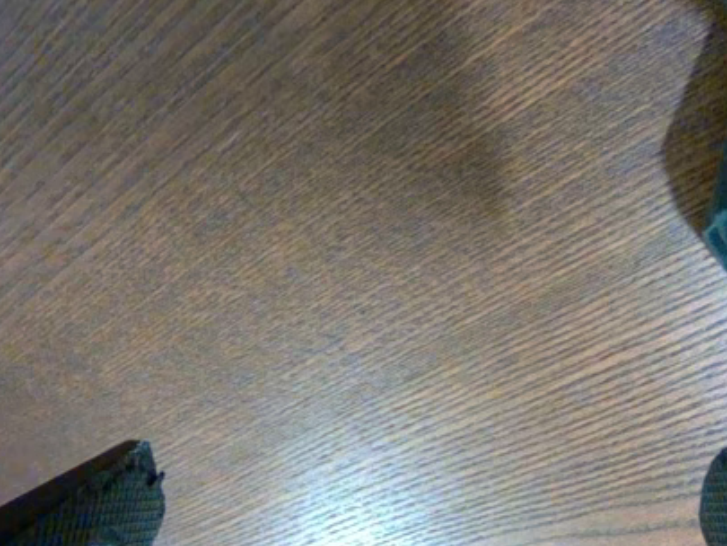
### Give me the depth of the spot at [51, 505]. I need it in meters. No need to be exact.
0.08

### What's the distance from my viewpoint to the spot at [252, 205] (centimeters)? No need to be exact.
16

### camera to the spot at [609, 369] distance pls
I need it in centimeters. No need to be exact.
15

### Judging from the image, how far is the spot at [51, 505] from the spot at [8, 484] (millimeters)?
206

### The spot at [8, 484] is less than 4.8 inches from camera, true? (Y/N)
N

